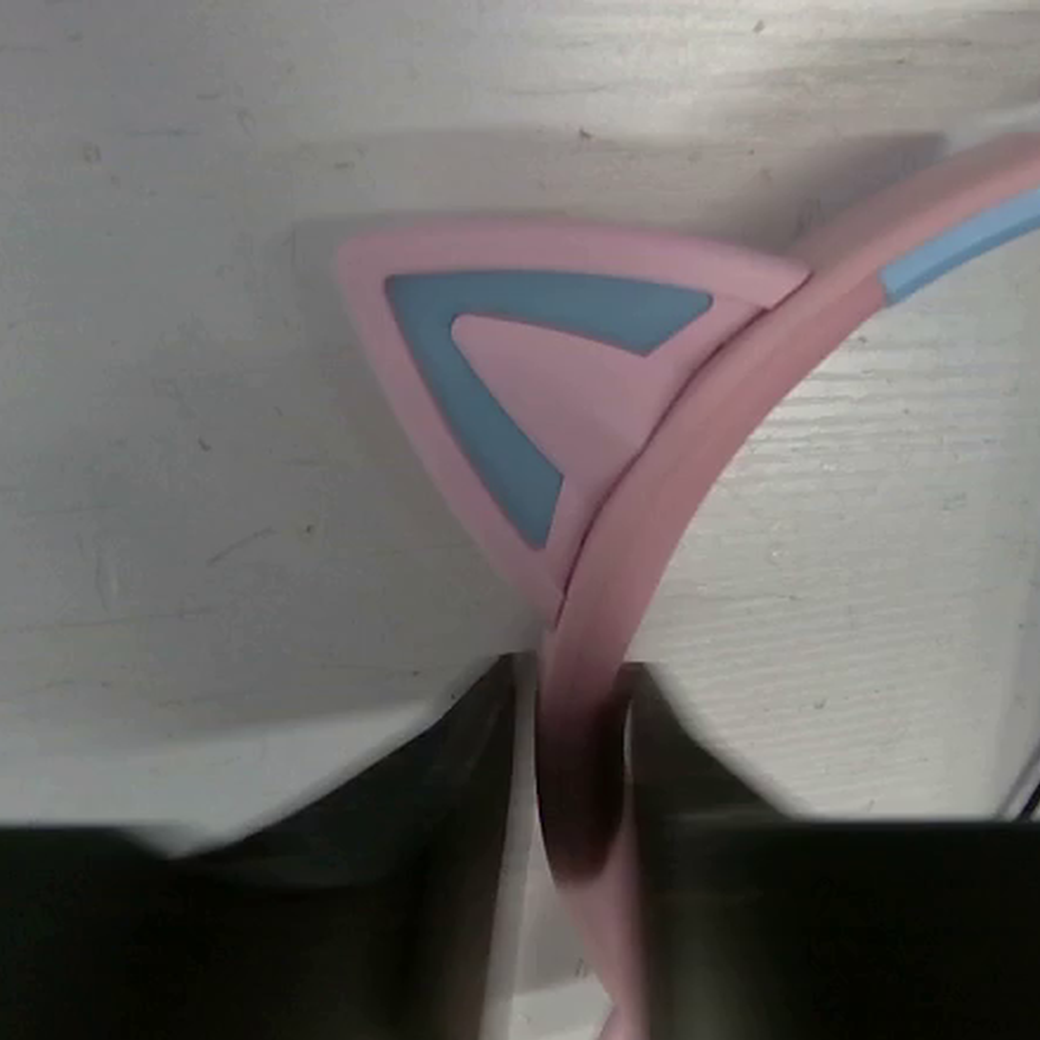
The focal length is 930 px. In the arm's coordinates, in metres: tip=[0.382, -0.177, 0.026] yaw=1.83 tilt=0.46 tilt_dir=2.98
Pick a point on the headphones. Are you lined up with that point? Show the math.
Headphones: pixel (693, 407)
Spot straight below the gripper: (570, 680)
Error right in the image ~ 0.015 m
Error up in the image ~ 0.048 m
Image right, in the arm's axes = (cos(yaw), sin(yaw)) = (cos(1.83), sin(1.83)) = (-0.256, 0.967)
Image up, in the arm's axes = (-sin(yaw), cos(yaw)) = (-0.967, -0.256)
Move = error right * image right + error up * image up = 0.015 * (-0.256, 0.967) + 0.048 * (-0.967, -0.256) = (-0.050, 0.002) m
Target = tip + move = (0.382, -0.177) + (-0.050, 0.002) = (0.332, -0.175) m
Distance to move = sqrt((-0.050)**2 + 0.002**2) = 0.050 m
Lined up (within 0.02 m)? 0.050 >= 0.02, so no
